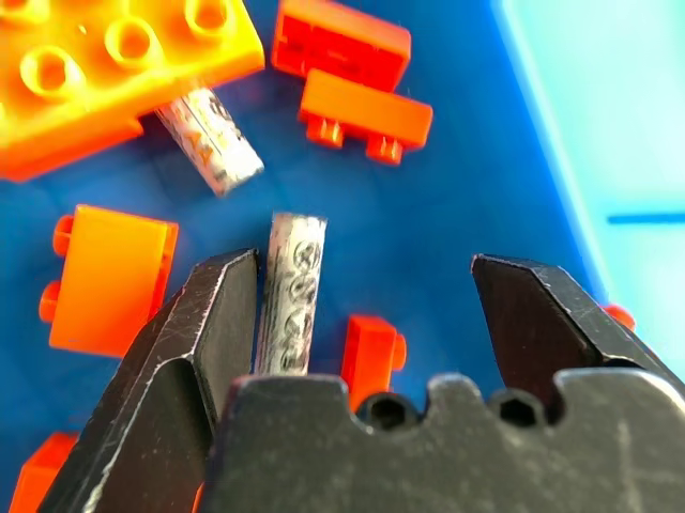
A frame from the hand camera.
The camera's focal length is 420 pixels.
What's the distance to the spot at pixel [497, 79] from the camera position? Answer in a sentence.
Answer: It's roughly 10.4 centimeters from the lens.
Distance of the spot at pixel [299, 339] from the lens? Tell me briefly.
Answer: 10.2 centimeters, roughly.
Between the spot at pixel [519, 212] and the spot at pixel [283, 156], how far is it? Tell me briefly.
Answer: Roughly 6.2 centimeters.
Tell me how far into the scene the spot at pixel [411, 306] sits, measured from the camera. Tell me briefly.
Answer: About 11.3 centimeters from the camera.
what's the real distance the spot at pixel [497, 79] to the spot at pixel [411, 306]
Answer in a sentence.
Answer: It's about 6.1 centimeters.
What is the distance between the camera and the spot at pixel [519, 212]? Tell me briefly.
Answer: Close to 10.8 centimeters.
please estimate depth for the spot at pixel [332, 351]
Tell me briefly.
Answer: 11.4 centimeters or so.
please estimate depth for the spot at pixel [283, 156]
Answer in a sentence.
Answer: Its depth is about 10.7 centimeters.
